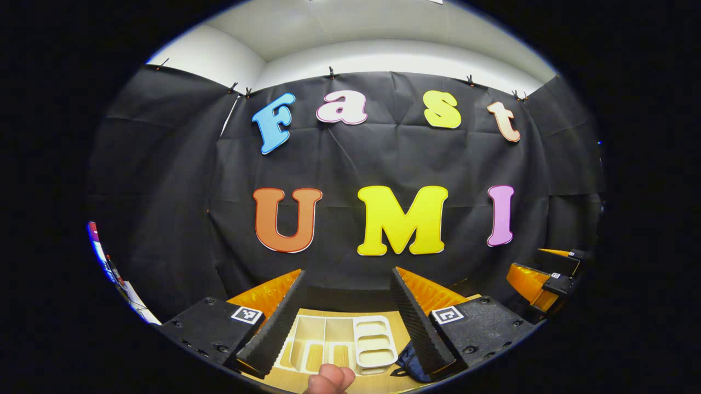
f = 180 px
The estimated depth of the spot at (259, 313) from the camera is 0.063 meters.
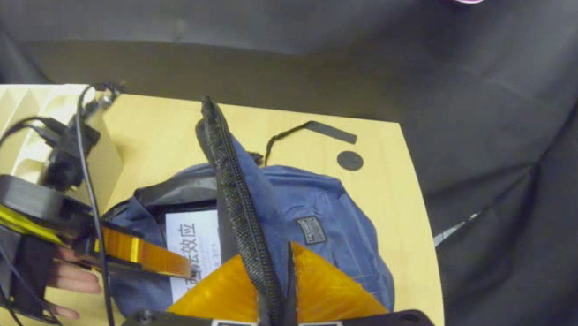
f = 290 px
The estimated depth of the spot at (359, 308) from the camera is 0.086 meters.
